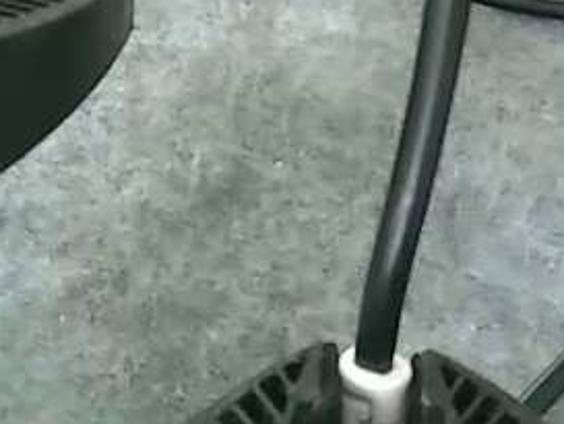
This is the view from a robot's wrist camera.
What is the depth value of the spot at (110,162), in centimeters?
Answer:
Approx. 22 cm.
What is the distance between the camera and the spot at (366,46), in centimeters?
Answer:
Approx. 22 cm.
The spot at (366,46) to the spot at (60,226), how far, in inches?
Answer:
Approx. 3 in.
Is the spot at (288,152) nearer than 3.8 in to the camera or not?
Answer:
No.
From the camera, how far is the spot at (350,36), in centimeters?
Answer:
Approx. 22 cm.
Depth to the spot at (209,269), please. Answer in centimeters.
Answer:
Approx. 20 cm.
